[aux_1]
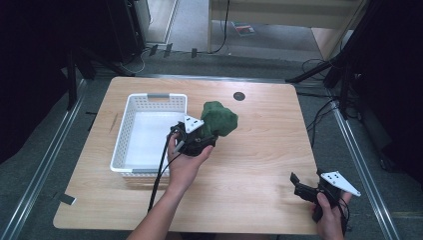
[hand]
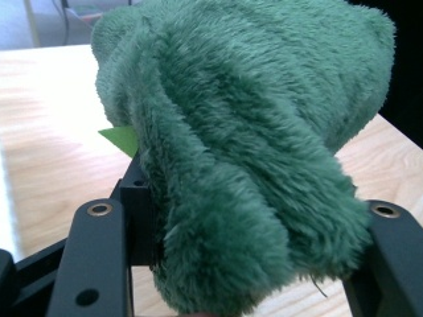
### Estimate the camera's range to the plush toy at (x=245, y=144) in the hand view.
0.066 m

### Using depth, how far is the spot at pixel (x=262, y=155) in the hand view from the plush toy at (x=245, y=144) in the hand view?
0.005 m

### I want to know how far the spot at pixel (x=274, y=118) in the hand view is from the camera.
0.065 m

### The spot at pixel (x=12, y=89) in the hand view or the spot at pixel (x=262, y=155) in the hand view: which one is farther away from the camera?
The spot at pixel (x=12, y=89) in the hand view

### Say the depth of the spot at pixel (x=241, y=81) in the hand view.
0.067 m

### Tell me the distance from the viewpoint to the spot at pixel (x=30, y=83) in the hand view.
0.305 m

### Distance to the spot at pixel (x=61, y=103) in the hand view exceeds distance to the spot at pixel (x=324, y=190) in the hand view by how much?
0.232 m

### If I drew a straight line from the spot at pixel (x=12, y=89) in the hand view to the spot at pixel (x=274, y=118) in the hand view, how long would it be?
0.329 m

